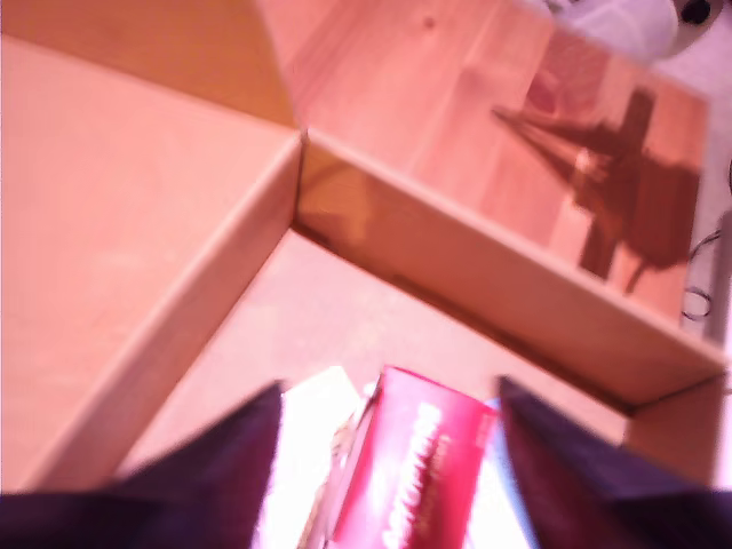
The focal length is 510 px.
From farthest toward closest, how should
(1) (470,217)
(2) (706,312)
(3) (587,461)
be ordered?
(2) (706,312) → (1) (470,217) → (3) (587,461)

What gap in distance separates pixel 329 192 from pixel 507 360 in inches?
4.70

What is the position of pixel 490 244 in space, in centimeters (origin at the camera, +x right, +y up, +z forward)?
(5.0, 1.4, 21.4)

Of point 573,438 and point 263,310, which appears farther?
point 263,310

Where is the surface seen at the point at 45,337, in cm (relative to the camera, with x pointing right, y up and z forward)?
(-10.3, -1.9, 16.4)

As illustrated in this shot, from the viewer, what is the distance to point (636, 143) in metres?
0.34

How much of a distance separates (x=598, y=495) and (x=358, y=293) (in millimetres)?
183

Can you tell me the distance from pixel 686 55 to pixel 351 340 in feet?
4.63

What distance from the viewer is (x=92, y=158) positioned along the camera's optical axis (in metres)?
0.20

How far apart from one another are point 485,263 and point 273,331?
0.10 m

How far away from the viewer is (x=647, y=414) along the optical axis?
246mm

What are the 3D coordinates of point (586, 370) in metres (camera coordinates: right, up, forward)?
(0.106, -0.044, 0.253)

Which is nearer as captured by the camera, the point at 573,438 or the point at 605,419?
the point at 573,438

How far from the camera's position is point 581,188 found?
317 mm

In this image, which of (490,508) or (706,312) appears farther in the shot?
(706,312)

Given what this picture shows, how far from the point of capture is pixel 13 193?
7.66 inches

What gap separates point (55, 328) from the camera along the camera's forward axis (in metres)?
0.17

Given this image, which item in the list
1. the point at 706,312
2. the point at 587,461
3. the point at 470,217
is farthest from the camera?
the point at 706,312

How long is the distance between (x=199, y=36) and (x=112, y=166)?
0.198 ft

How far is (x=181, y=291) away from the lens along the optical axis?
7.04 inches

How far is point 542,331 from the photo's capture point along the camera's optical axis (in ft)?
0.80

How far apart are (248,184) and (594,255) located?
0.20 metres

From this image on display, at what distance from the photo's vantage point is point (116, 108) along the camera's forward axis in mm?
218
